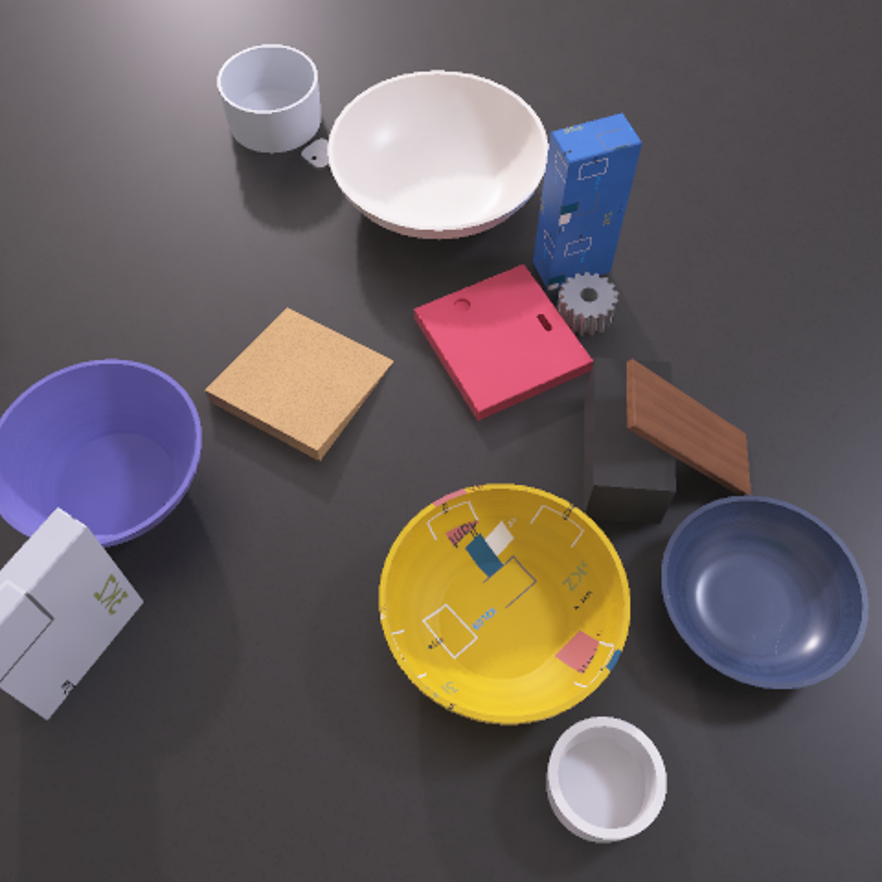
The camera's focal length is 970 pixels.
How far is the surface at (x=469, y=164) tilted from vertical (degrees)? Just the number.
90

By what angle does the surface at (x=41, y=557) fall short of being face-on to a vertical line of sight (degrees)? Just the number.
1

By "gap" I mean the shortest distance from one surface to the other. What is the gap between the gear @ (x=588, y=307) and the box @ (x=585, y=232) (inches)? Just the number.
0.2

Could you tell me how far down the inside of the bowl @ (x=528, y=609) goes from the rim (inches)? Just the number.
1.3

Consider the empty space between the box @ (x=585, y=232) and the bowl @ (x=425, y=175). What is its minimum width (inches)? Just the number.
0.7

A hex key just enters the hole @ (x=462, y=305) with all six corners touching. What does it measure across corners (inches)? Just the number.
0.4

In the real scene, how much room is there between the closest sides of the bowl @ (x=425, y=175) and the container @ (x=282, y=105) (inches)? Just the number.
1.1

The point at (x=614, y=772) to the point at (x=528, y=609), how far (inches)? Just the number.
3.6

